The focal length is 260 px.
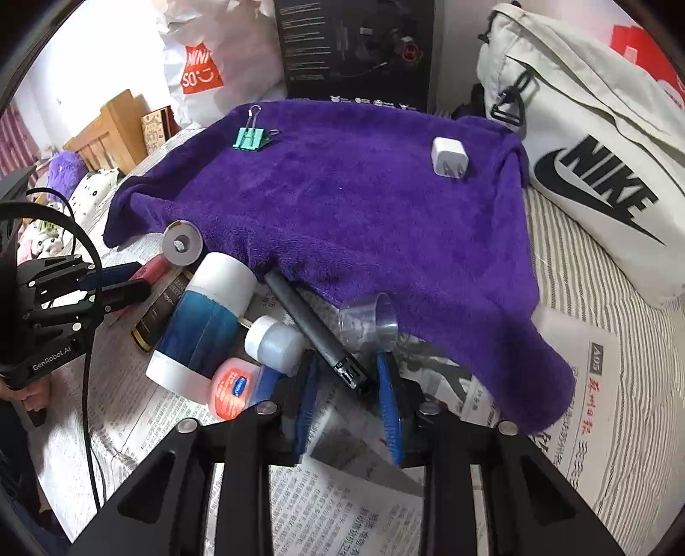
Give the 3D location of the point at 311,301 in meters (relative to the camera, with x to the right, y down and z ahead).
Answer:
(-0.020, 0.006, 0.148)

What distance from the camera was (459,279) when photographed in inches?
5.71

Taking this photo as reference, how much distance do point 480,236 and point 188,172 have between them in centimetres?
29.0

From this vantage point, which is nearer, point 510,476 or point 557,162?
point 510,476

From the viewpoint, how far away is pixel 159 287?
0.162m

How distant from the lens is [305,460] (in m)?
0.103

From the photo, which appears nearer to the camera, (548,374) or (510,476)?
(510,476)

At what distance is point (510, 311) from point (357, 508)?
0.110m

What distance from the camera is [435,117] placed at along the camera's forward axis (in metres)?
0.210

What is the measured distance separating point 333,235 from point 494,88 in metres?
0.222

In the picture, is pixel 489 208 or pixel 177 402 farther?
pixel 489 208

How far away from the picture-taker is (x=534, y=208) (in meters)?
0.190

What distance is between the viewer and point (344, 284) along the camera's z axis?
0.403ft

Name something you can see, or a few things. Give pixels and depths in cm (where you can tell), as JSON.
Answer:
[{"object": "small white-capped bottle", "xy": [273, 342], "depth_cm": 11.4}, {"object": "clear measuring cup", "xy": [367, 319]}, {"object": "green binder clip", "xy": [250, 137], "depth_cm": 24.3}, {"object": "dark grey tube", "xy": [315, 329], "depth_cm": 12.1}, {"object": "small Vaseline jar", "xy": [235, 386], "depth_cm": 10.4}, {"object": "white charger plug", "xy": [448, 156], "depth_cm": 18.8}]

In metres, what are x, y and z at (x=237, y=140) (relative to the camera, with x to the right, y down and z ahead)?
(-0.130, -0.177, 0.252)

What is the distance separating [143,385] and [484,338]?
19.3 centimetres

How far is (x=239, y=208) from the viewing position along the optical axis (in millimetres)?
193

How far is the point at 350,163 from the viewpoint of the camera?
0.711 feet
